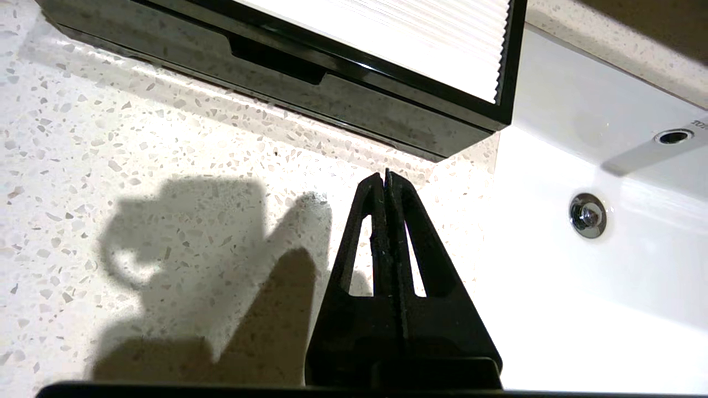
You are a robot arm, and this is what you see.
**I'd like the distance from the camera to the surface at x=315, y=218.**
around 20 cm

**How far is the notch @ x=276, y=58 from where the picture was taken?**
around 16 cm

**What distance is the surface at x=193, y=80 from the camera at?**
around 19 cm

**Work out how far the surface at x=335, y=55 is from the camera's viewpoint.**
around 15 cm

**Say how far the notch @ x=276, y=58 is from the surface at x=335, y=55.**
around 3 cm

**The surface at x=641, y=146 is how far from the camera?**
around 40 cm

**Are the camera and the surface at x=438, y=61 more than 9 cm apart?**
yes

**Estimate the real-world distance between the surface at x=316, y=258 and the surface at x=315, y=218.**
around 2 cm

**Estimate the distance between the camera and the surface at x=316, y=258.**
around 20 cm

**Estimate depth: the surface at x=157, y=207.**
around 18 cm

